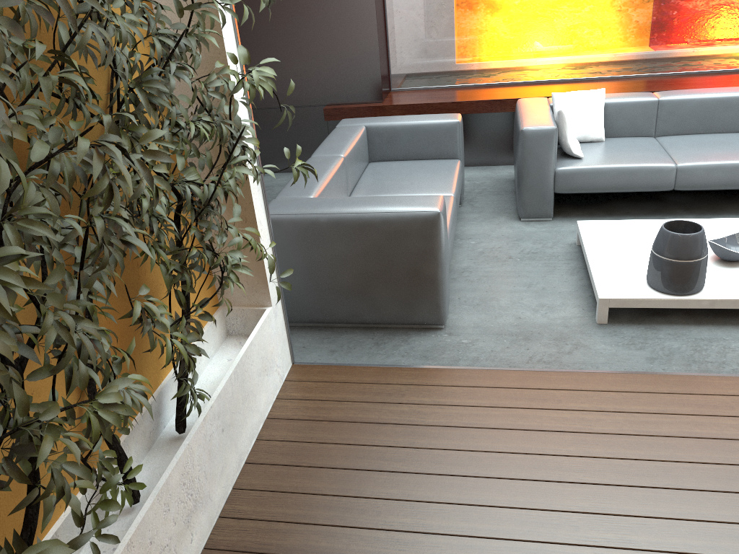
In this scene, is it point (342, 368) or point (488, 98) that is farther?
point (488, 98)

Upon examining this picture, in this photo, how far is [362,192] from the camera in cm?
416

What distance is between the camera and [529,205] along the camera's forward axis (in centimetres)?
439

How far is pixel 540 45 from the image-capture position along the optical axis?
555 centimetres

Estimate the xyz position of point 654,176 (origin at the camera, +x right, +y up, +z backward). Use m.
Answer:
(1.85, 0.65, -4.15)

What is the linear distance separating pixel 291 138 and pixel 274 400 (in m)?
3.49

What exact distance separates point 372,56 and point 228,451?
155 inches

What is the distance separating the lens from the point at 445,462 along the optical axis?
2436 millimetres

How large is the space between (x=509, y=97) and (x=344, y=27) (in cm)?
149

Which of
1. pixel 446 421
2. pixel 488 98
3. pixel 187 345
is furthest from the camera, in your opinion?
pixel 488 98

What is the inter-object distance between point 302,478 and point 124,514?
662 mm

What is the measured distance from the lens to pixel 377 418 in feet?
8.87

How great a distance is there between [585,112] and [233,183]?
3345mm

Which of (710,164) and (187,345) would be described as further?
(710,164)

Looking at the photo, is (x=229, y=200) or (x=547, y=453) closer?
(x=547, y=453)

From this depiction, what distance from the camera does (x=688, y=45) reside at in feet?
17.6

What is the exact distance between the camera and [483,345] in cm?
314

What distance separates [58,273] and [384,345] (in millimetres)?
2160

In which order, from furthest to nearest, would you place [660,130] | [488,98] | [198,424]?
[488,98] > [660,130] > [198,424]

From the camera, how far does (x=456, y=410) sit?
2.70 metres

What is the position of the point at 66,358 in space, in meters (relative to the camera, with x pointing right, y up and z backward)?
(-0.61, -0.16, -1.30)

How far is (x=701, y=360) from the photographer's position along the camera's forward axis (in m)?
2.88

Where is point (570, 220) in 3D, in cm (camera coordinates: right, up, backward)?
(139, 39, -442)
